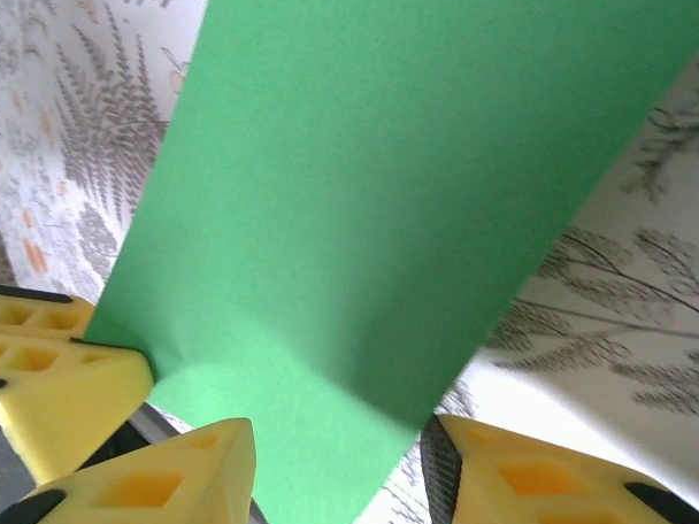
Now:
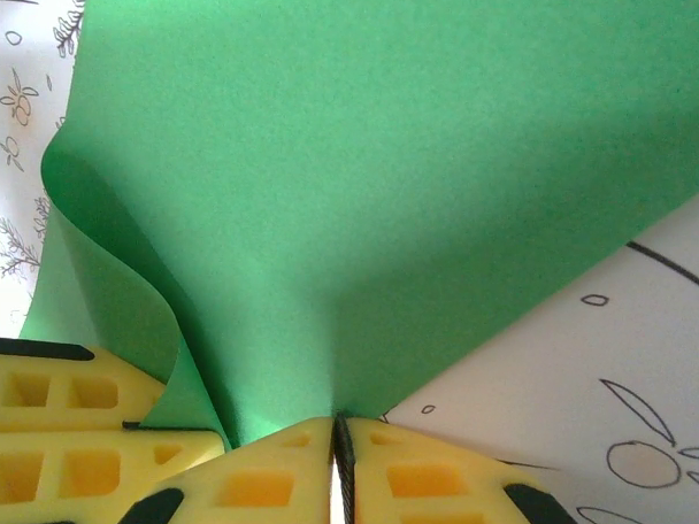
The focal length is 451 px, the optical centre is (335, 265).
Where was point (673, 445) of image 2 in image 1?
out of view
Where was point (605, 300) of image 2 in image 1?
out of view
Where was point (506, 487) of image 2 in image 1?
on the gripper
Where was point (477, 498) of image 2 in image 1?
on the gripper
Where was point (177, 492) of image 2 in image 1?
on the gripper
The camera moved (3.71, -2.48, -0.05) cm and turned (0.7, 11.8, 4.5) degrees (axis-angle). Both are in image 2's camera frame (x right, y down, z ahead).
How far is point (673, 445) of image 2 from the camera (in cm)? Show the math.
In image 1: out of view, so can't triangulate
Estimated depth ≈ 6.0 cm
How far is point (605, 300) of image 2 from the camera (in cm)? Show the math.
In image 1: out of view, so can't triangulate
Estimated depth ≈ 5.8 cm
